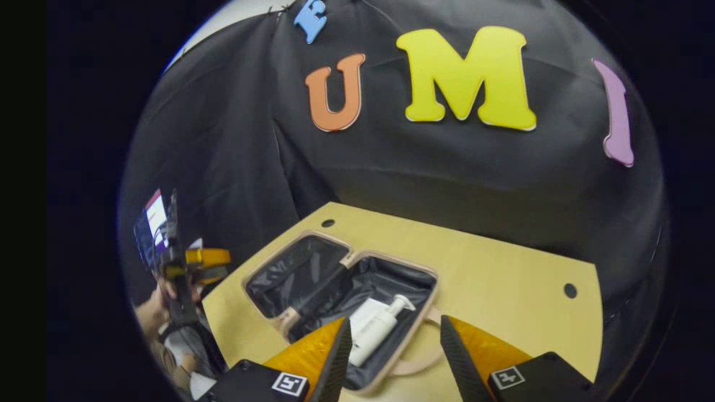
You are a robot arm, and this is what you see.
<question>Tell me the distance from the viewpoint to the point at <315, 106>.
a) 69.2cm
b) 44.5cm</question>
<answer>a</answer>
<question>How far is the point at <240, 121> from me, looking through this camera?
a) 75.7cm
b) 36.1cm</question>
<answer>a</answer>
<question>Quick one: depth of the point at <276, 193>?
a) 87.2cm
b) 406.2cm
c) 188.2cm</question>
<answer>a</answer>
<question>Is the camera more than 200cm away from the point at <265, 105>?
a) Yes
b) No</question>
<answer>b</answer>
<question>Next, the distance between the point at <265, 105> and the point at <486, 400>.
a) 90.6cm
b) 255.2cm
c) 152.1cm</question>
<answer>a</answer>
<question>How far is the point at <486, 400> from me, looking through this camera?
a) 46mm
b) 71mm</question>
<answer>a</answer>
